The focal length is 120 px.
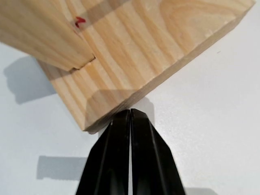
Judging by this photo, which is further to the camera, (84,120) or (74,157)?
(74,157)

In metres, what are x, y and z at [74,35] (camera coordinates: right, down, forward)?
(-0.029, -0.037, 0.066)

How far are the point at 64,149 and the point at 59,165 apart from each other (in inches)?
0.54

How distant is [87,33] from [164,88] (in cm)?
7.4

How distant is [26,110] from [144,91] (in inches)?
4.52

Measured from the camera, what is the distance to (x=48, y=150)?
111 mm

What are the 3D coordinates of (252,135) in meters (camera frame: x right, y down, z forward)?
(0.095, 0.024, 0.095)

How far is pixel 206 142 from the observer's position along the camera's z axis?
3.83 inches

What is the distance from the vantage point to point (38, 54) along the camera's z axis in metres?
0.062

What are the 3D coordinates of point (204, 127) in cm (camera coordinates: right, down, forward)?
(6.0, 1.8, 9.9)

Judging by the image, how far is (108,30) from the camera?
0.088 metres

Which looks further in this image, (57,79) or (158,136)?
(57,79)

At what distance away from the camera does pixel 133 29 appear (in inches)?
3.37

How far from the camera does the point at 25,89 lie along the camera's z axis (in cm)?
12.4

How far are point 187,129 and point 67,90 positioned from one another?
9.7 cm

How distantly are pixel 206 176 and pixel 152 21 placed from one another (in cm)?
11.8

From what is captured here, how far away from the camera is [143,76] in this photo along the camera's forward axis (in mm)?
81

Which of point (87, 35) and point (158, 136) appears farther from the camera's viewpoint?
point (87, 35)

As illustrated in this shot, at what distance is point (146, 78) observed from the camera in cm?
8.1

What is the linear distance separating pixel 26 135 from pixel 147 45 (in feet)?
0.434

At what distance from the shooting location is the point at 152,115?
0.342ft
